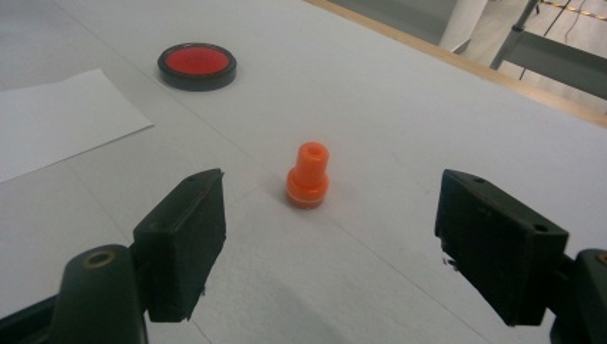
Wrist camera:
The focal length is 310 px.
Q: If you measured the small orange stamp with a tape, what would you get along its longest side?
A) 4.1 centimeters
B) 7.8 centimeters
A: A
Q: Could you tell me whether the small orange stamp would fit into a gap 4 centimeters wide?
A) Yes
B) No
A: A
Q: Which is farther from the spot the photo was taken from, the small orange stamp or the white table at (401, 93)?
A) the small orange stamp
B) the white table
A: B
